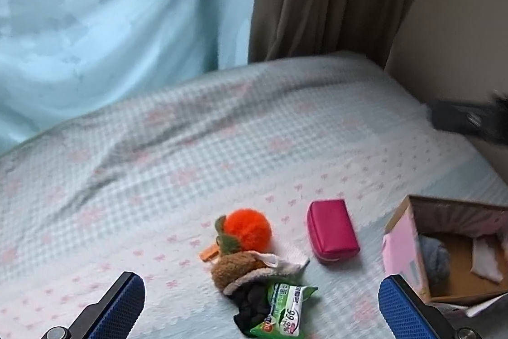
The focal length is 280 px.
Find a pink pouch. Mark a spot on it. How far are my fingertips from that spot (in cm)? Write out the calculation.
Where the fingertips would meet: at (262, 271), depth ≈ 13.1 cm
Pink pouch: at (331, 230), depth ≈ 42.1 cm
Forward = object depth - fingertip depth = 42.1 - 13.1 = 29.0 cm
Right of the fingertips ≈ 10.7 cm
Down from the fingertips ≈ 1.6 cm
Distance = sqrt(forward^2 + right^2 + down^2) = sqrt(29.0^2 + 10.7^2 + 1.6^2) = 31.0 cm
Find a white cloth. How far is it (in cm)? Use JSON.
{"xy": [285, 262], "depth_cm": 37.9}
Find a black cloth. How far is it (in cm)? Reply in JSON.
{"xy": [251, 304], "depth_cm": 36.4}
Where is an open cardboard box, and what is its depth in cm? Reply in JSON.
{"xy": [466, 252], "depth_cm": 44.1}
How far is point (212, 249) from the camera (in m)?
0.428
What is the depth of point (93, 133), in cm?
53.5
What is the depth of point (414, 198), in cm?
39.7
